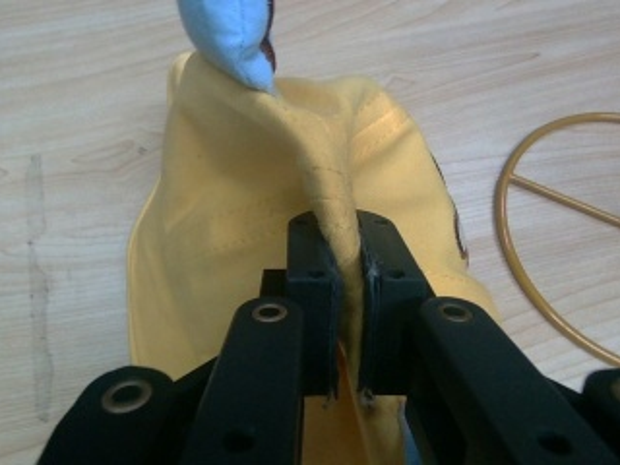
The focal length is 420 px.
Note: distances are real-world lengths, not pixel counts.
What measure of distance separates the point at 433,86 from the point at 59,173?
23.6cm

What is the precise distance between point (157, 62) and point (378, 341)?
0.851 feet

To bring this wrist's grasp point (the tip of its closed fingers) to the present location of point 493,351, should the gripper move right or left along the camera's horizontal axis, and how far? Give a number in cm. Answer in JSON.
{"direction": "right", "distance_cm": 2.1}

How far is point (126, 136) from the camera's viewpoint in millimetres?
250

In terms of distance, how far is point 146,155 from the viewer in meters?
0.245

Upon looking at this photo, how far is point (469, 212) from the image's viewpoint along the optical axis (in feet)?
0.788

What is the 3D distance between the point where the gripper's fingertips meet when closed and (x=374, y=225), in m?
0.018

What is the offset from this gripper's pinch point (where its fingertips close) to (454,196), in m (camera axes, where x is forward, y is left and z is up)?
(0.130, -0.076, 0.028)

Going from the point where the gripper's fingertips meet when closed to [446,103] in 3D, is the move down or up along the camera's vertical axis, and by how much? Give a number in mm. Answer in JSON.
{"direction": "up", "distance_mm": 90}

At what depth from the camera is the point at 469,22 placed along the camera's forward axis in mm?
300

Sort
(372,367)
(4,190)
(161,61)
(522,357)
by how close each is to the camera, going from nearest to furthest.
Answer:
(522,357)
(372,367)
(4,190)
(161,61)

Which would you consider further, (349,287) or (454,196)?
(454,196)

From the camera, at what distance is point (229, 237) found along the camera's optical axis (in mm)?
142

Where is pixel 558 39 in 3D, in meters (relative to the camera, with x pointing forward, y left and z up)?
(0.297, -0.174, 0.135)

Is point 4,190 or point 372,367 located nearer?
point 372,367

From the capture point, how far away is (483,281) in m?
0.223

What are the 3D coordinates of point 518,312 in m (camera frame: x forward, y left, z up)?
(0.218, -0.107, -0.041)

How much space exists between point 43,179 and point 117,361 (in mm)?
116

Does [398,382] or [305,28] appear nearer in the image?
[398,382]

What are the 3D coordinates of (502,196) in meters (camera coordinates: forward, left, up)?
(0.240, -0.109, 0.020)

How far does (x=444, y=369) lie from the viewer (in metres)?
0.063

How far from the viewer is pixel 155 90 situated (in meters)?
0.265

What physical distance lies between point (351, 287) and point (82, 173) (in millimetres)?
209

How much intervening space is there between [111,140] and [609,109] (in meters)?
0.314

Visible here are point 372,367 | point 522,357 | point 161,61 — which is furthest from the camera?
point 161,61

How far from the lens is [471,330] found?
69 mm

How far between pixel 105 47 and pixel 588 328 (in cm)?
33.3
